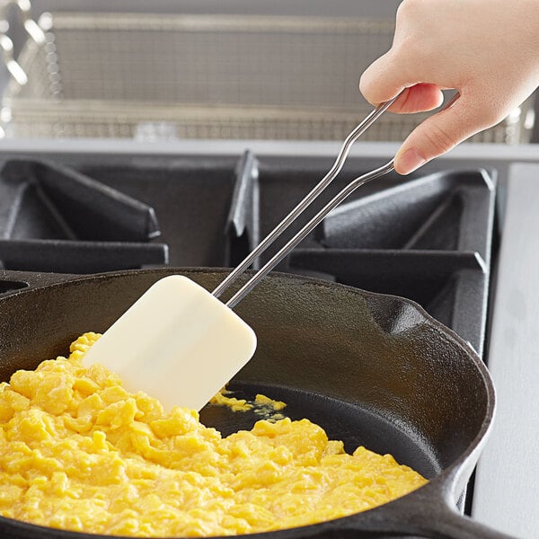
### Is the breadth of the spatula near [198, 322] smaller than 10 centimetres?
yes

